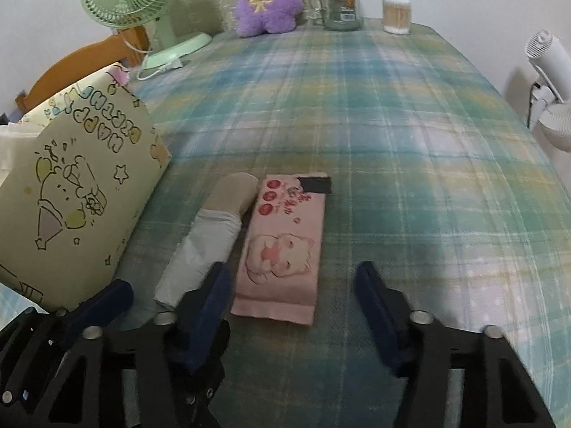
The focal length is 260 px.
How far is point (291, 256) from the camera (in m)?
0.123
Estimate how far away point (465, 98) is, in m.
0.215
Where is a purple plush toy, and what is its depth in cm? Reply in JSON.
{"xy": [269, 6], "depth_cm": 38.5}
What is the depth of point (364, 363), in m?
0.095
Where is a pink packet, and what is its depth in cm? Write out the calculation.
Pixel: (278, 266)
Opposite edges: (245, 239), (320, 250)
Apparent size = sqrt((320 - 245)^2 + (250 - 239)^2) = 76 px
Physical size ≈ 3.9 cm
Distance = focal length * physical size / apparent size = 260 * 3.9 / 76 = 13.3 cm
